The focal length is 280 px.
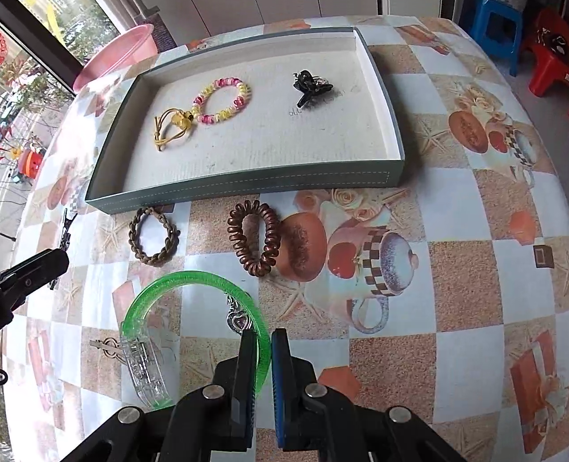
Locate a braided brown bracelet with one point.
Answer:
[155, 237]

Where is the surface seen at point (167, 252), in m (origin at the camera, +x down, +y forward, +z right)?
(0.017, 0.221, -0.101)

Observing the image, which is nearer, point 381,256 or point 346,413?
point 346,413

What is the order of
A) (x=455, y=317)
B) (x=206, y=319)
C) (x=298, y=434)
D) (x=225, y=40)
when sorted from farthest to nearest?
1. (x=225, y=40)
2. (x=206, y=319)
3. (x=455, y=317)
4. (x=298, y=434)

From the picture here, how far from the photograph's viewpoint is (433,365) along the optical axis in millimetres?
152

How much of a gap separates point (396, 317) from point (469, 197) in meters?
0.121

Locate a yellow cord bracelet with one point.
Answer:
(173, 128)

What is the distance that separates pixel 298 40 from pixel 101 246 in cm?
32.6

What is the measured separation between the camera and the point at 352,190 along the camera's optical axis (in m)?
0.212

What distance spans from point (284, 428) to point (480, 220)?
212 millimetres

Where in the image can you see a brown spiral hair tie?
[255, 237]

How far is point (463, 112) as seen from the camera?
22.1 centimetres

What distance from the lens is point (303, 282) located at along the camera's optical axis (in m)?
0.192

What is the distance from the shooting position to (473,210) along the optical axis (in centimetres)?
18.7

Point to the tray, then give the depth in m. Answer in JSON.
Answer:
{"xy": [251, 183], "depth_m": 0.210}

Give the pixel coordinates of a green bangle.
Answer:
(158, 291)

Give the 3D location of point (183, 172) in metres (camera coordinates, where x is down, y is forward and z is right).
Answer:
(-0.059, 0.248, -0.095)

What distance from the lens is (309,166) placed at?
0.608 ft

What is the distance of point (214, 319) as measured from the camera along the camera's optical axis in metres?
0.193

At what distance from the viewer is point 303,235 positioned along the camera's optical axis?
0.672 ft

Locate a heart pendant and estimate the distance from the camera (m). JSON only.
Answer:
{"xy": [237, 319], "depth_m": 0.186}

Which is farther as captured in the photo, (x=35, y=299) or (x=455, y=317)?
(x=35, y=299)

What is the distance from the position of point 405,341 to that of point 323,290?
0.069 m
